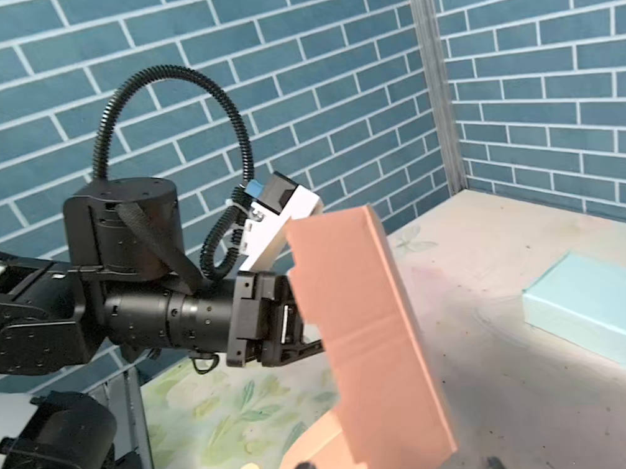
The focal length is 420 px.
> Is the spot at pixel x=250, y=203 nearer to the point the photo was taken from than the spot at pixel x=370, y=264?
No
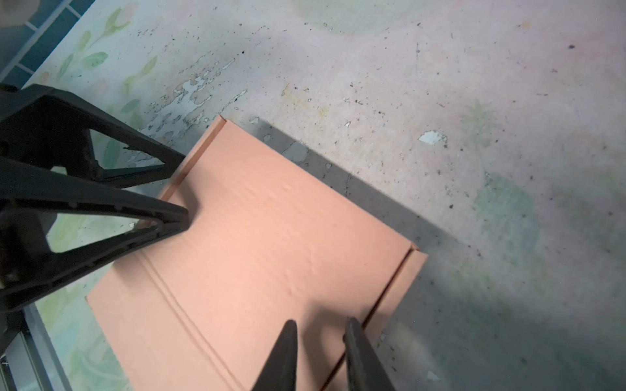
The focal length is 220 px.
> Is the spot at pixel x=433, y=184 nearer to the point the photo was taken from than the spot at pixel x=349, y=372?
No
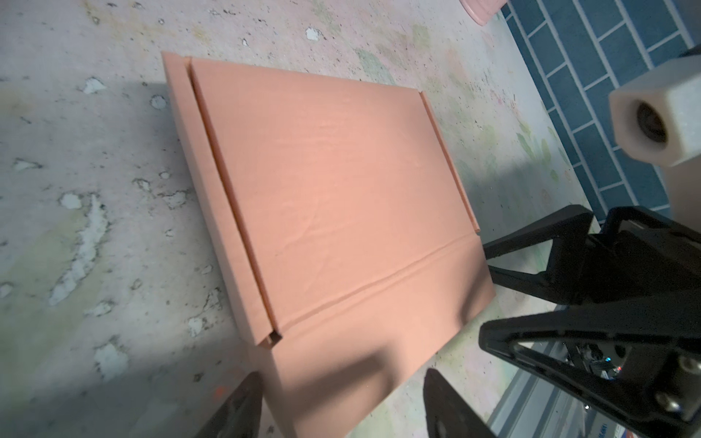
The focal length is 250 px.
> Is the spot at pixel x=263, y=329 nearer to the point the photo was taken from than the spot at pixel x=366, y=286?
Yes
